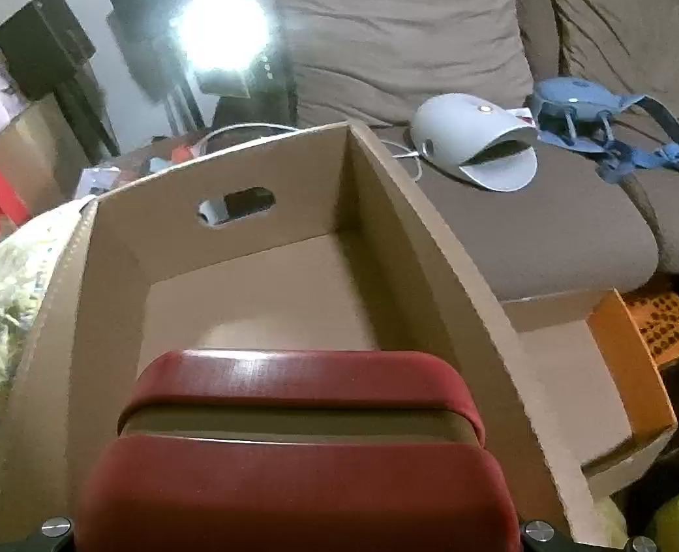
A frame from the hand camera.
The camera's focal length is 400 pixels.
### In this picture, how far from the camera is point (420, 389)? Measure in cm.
7.5

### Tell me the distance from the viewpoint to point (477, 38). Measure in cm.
70.2

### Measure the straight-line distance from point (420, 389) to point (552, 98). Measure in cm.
79.5

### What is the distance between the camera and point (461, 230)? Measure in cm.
52.5

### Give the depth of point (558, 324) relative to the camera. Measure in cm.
57.3

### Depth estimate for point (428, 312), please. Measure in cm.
21.7

